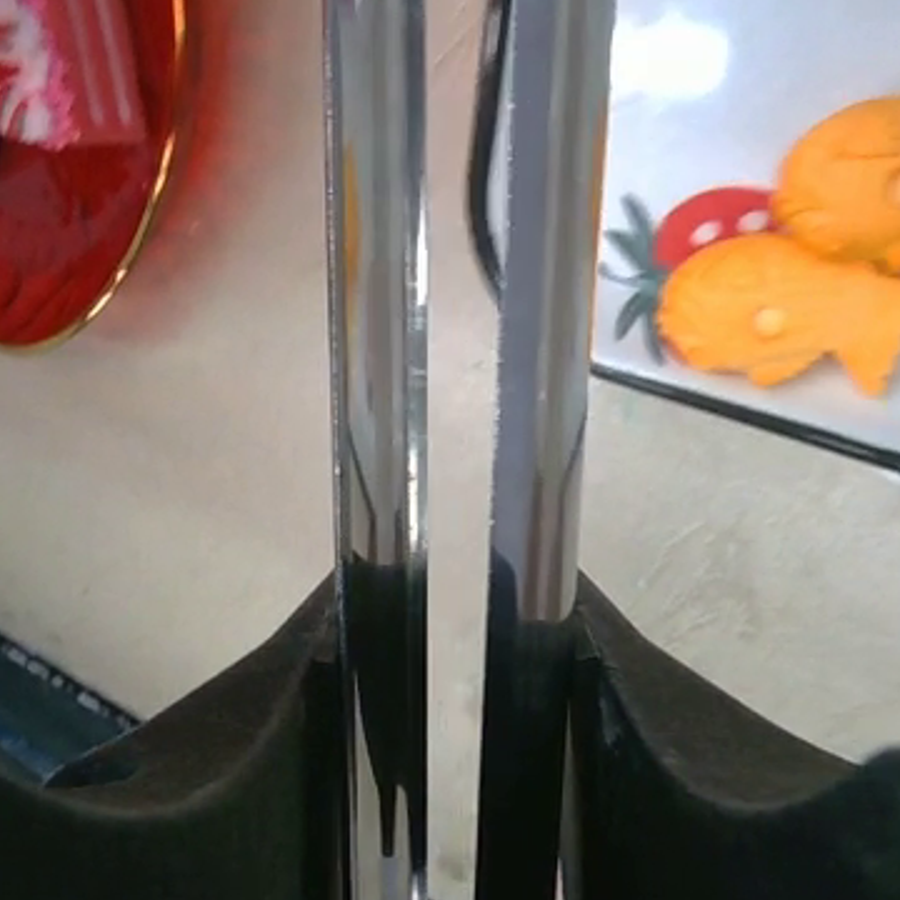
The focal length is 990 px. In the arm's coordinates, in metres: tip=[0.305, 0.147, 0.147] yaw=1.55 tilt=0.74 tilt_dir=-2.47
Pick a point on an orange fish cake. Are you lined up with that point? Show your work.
Orange fish cake: pixel (756, 308)
Where the gripper would land, going straight down: (697, 397)
Error right in the image ≈ 0.013 m
Error up in the image ≈ 0.024 m
Image right, in the arm's axes = (cos(yaw), sin(yaw)) = (cos(1.55), sin(1.55)) = (0.021, 1.000)
Image up, in the arm's axes = (-sin(yaw), cos(yaw)) = (-1.000, 0.021)
Move = error right × image right + error up × image up = 0.013 × (0.021, 1.000) + 0.024 × (-1.000, 0.021) = (-0.024, 0.014) m
Goal = tip + move = (0.305, 0.147) + (-0.024, 0.014) = (0.281, 0.161) m
Length of the move = √((-0.024)² + 0.014²) = 0.028 m
Lined up (within 0.02 m)? 0.028 ≥ 0.02, so no
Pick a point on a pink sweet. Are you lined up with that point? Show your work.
Pink sweet: pixel (56, 78)
Where the gripper would land, going straight down: (697, 397)
Error right in the image ≈ -0.197 m
Error up in the image ≈ 0.078 m
Image right, in the arm's axes = (cos(yaw), sin(yaw)) = (cos(1.55), sin(1.55)) = (0.021, 1.000)
Image up, in the arm's axes = (-sin(yaw), cos(yaw)) = (-1.000, 0.021)
Move = error right × image right + error up × image up = -0.197 × (0.021, 1.000) + 0.078 × (-1.000, 0.021) = (-0.082, -0.195) m
Goal = tip + move = (0.305, 0.147) + (-0.082, -0.195) = (0.223, -0.048) m
Length of the move = √((-0.082)² + (-0.195)²) = 0.212 m
Lined up (within 0.02 m)? 0.212 ≥ 0.02, so no
